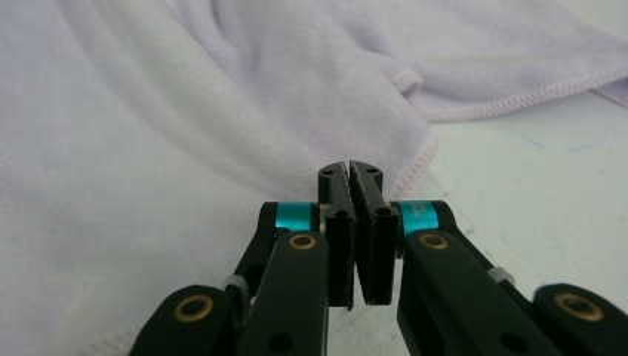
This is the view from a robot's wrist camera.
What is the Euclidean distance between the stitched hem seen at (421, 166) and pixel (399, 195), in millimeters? Looks like 17 mm.
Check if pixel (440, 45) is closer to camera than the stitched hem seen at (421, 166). nope
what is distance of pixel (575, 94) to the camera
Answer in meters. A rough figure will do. Roughly 0.18 m.
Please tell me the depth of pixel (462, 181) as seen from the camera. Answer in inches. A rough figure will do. The camera is 6 in from pixel (462, 181).
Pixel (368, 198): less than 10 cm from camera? yep
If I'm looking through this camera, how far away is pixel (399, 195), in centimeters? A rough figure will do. 14 cm.
